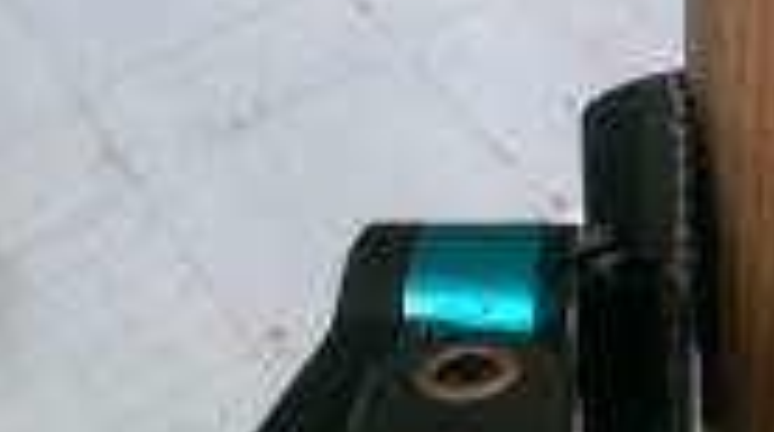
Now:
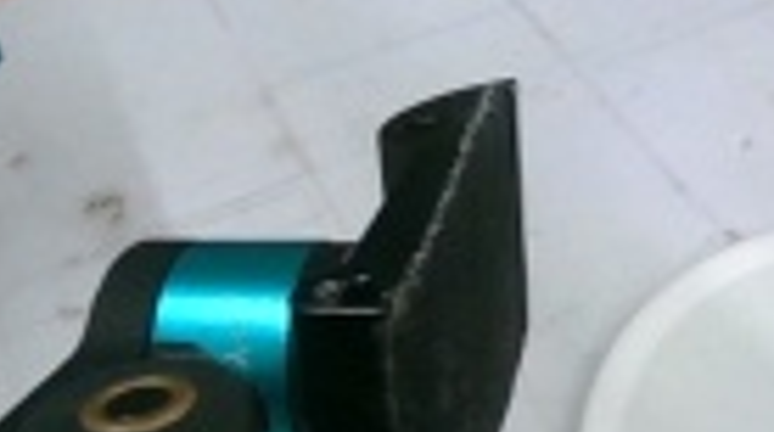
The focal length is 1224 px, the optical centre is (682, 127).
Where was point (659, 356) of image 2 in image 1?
hidden
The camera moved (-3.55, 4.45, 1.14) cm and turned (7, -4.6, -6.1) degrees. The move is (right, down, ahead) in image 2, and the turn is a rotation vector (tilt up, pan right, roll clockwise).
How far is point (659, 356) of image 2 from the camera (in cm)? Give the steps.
In image 1: hidden, so can't triangulate
Depth by eye: about 41.7 cm
